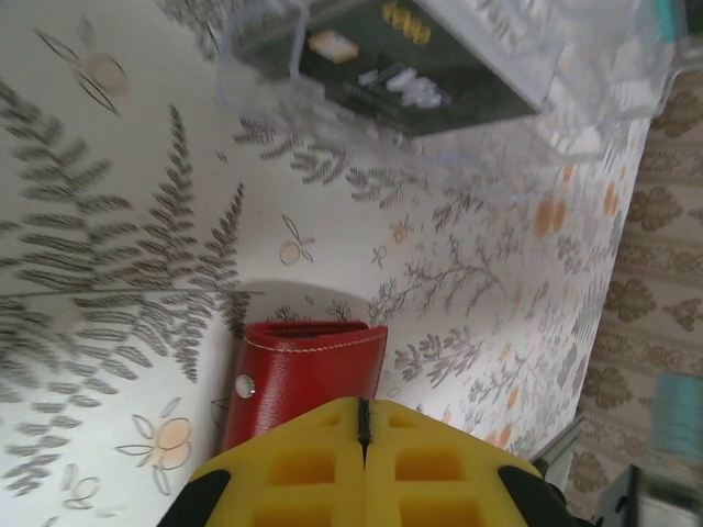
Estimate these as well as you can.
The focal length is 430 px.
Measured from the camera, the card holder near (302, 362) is 130 mm away.
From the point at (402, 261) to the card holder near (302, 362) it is 86 mm.
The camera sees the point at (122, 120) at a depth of 100 mm.
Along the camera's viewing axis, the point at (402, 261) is 201 mm out.
